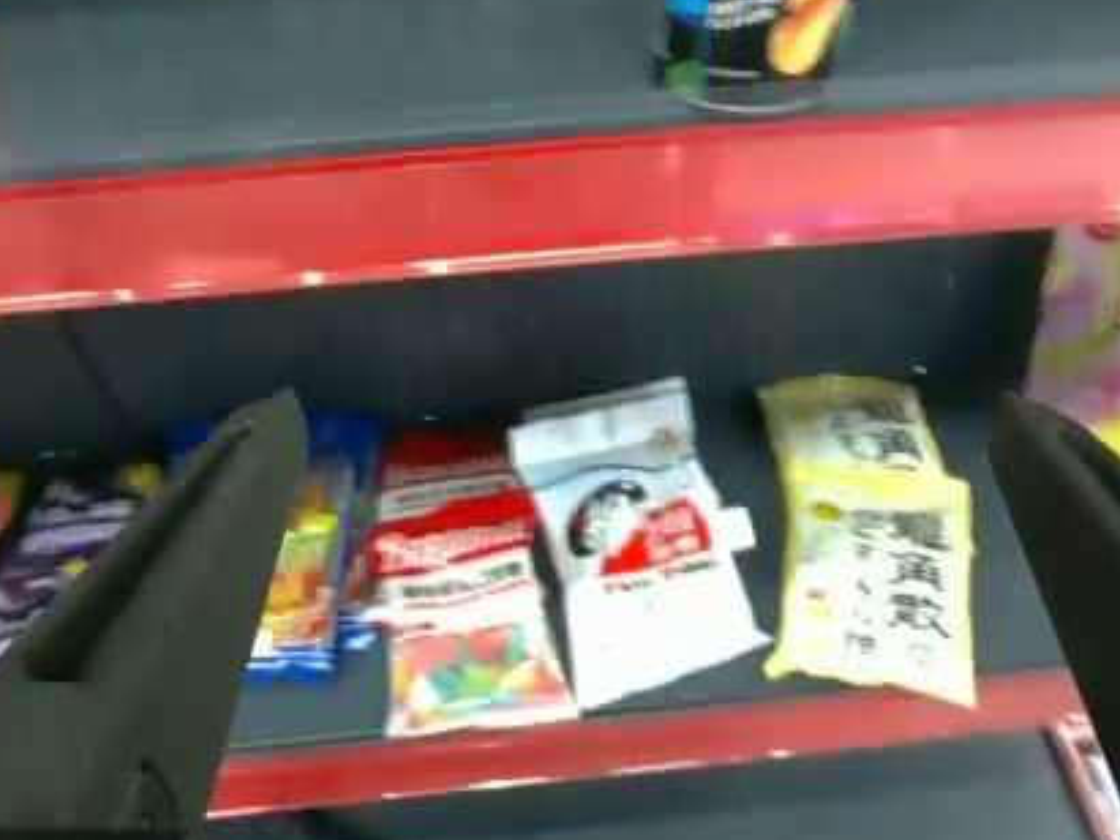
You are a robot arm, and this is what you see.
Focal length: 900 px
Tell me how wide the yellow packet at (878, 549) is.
About 12.6 centimeters

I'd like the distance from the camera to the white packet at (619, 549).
About 63.9 centimeters

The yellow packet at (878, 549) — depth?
About 65.1 centimeters

